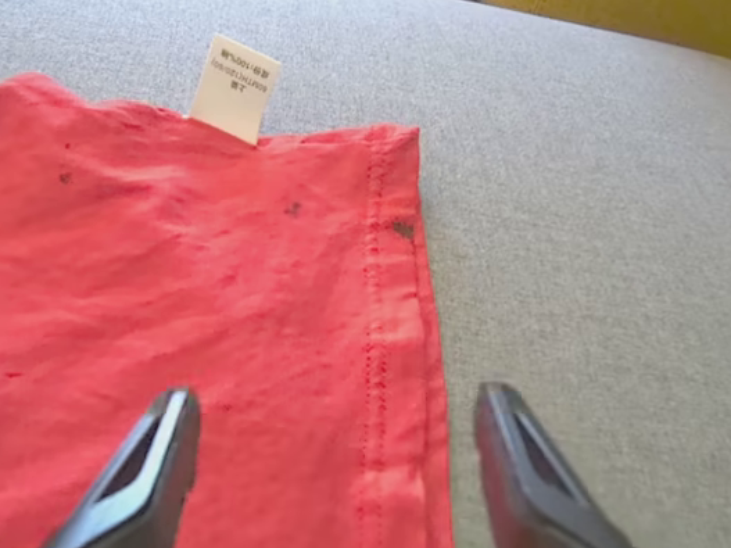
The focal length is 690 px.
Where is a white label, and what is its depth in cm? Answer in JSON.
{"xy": [239, 78], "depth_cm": 24.1}
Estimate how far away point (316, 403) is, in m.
0.19
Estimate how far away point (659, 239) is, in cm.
26.8
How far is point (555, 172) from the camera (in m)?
0.28
